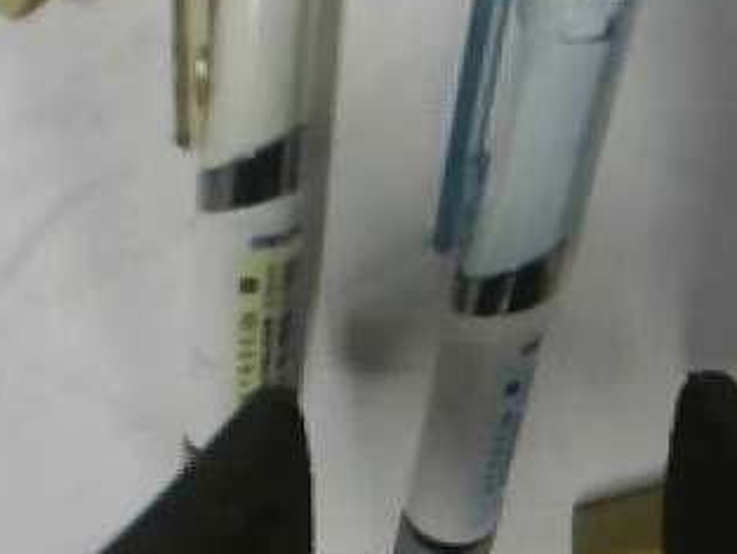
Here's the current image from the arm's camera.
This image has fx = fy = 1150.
Camera-to-point at (257,366) range?
=> Approximately 13.1 cm.
how far away is the point at (118,451) from the camera in this shot
=> Approximately 14.9 cm.
Please report the distance between the lens and the point at (540,128).
=> Approximately 11.4 cm.
What's the distance to the point at (568,154) from the camera position?
=> Approximately 11.6 cm.
What's the depth of the point at (133,142) in this frame?
=> Approximately 12.9 cm.
Can you tell how far the point at (516,312) is from the camera?
=> Approximately 12.4 cm.
